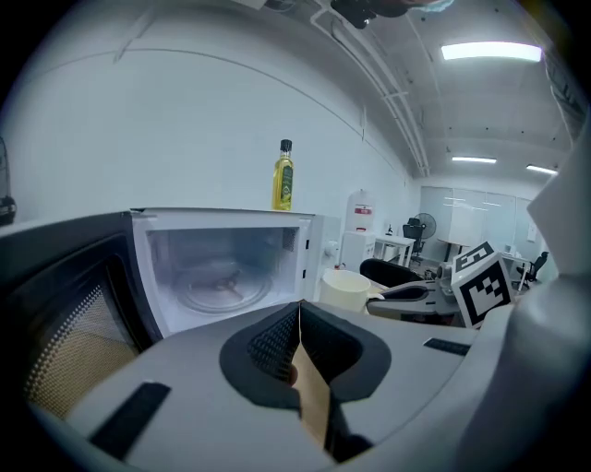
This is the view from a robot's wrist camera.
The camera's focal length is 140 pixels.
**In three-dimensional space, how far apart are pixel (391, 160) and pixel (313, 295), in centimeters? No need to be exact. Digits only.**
321

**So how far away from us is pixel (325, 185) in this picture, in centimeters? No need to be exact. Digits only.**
129

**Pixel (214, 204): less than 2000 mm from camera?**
yep

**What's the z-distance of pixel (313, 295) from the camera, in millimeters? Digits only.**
345

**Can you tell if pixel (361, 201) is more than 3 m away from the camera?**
nope

